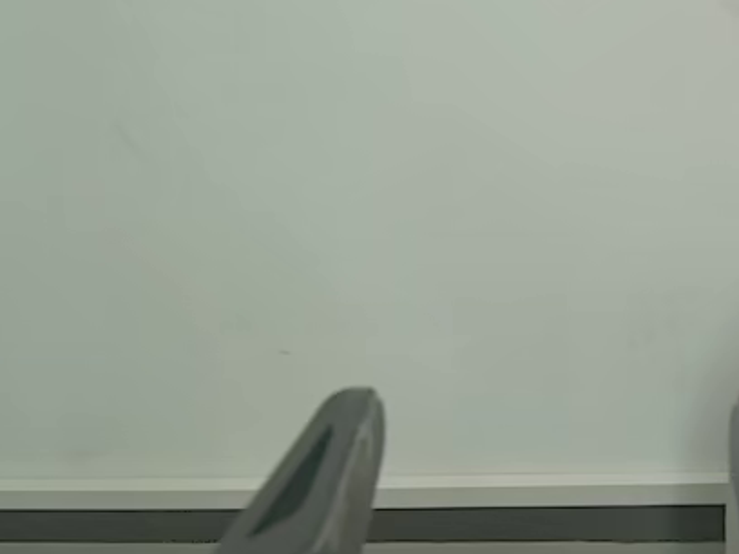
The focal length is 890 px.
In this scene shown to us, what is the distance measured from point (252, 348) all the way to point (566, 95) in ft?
1.049

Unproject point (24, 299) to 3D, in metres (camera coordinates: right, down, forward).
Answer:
(-0.264, 0.020, 0.758)

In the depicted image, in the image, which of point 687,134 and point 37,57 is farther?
point 37,57

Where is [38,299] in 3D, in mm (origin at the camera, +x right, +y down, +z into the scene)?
(-253, 20, 755)

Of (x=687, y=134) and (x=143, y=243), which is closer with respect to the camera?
(x=687, y=134)

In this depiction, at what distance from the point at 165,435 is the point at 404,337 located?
9.34 inches

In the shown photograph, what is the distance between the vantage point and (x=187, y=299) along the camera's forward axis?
0.723 metres

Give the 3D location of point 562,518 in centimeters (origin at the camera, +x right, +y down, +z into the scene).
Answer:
(16.1, 20.8, 72.9)

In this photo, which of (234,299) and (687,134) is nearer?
(687,134)

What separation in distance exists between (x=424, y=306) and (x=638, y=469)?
0.226 metres

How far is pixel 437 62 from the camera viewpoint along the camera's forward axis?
1.951 feet

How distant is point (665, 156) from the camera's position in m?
0.580

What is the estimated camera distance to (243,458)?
30.82 inches

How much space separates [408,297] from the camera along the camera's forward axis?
67.7 centimetres

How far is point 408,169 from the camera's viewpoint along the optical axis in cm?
63.2

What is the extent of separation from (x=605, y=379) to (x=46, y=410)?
0.472 m

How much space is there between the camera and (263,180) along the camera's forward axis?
66.2 centimetres

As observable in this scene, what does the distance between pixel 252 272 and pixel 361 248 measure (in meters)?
0.087

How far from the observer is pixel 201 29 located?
2.055 feet

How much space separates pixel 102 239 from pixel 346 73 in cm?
23.5

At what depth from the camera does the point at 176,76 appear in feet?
2.119
